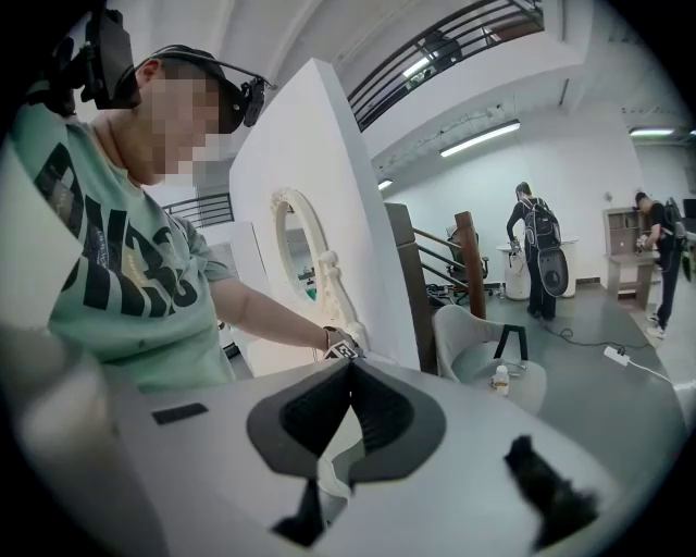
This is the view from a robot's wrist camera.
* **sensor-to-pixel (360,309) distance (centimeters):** 62.6
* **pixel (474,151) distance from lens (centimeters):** 183.2
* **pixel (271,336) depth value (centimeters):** 37.6
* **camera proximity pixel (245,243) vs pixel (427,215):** pixel (245,243)
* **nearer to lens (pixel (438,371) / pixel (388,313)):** pixel (388,313)
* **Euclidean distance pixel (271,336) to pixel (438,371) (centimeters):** 79.8
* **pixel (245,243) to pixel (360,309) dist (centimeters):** 178.0
